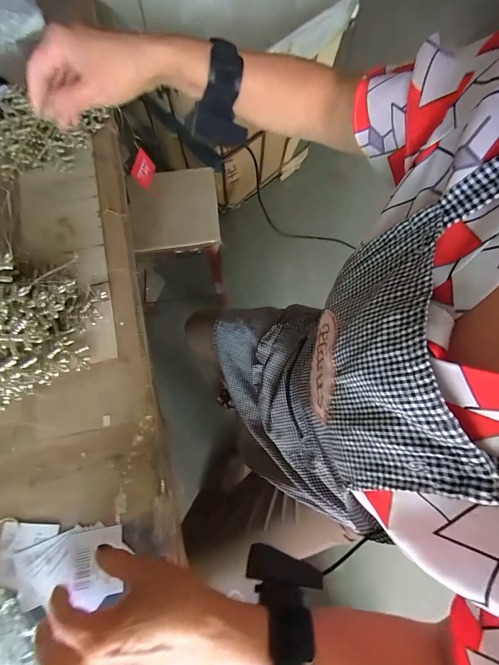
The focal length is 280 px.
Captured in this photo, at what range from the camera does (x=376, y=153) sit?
293mm

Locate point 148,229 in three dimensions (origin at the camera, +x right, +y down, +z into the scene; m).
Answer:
(-0.257, -0.262, 0.720)

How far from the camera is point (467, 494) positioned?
15.0 centimetres

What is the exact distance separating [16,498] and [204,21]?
6.222 ft

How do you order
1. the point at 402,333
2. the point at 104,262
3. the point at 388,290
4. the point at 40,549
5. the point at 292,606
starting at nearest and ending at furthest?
the point at 402,333, the point at 388,290, the point at 292,606, the point at 40,549, the point at 104,262

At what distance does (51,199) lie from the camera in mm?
423

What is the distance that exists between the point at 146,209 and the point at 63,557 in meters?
0.688

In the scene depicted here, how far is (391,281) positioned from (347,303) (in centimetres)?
6.1

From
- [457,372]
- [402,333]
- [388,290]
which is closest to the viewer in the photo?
[457,372]

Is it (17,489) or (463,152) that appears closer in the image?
(463,152)

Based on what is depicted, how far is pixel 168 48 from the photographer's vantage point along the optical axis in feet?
0.875

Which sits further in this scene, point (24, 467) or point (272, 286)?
point (272, 286)

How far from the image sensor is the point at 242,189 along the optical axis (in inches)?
45.11

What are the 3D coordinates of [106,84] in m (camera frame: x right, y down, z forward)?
(-0.140, -0.243, 0.277)

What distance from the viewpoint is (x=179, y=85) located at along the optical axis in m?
0.302

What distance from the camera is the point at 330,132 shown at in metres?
0.350

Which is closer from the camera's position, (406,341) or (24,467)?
(406,341)

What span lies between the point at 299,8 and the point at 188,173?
98.3 centimetres

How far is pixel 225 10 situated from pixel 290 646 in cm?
201.8

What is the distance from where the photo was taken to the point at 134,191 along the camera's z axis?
0.699 metres

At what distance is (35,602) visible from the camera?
273 millimetres

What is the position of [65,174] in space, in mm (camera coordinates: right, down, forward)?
(-282, -242, 434)

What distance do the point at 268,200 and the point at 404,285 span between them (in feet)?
4.393
